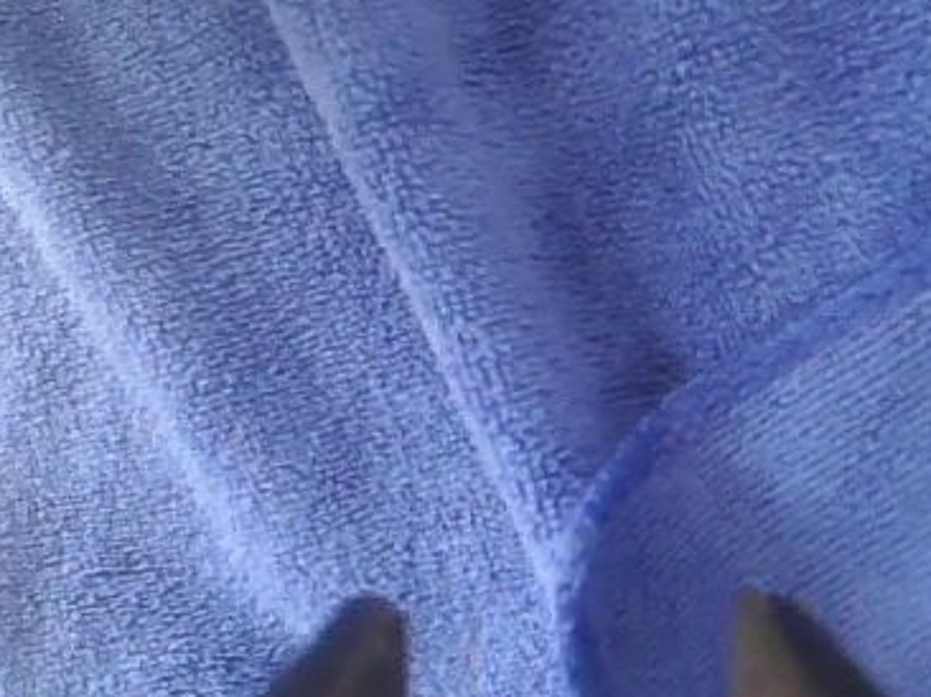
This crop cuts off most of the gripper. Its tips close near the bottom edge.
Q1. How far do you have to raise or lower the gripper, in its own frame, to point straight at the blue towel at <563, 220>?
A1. 1.4 inches up.

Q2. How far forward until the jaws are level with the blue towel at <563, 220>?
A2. 1.4 inches.

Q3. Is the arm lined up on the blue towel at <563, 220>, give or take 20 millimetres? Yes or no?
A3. No.

